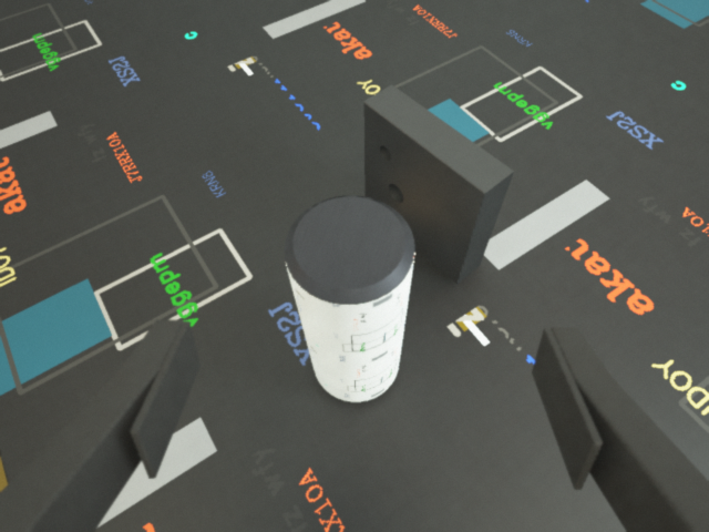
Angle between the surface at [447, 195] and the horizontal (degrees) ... 90
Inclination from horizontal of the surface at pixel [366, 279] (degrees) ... 1
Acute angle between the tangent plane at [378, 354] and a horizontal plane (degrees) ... 90
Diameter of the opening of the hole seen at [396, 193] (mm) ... 15
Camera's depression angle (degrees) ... 58
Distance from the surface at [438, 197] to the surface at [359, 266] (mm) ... 121
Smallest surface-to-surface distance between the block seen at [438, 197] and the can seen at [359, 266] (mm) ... 62
